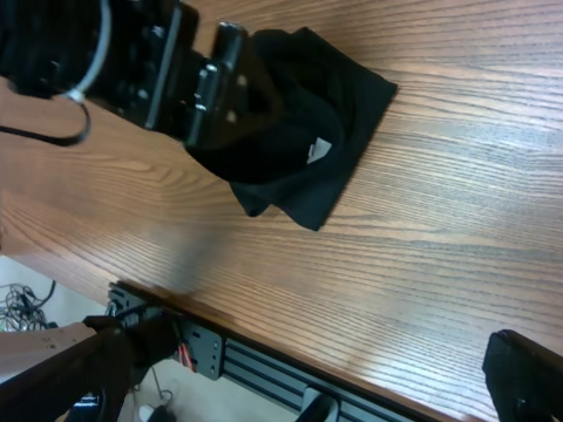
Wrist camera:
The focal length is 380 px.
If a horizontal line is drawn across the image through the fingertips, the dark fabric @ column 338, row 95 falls above it.
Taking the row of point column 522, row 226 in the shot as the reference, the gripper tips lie below it.
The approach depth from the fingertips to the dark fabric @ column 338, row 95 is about 13.6 in.
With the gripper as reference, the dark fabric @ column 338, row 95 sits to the right.
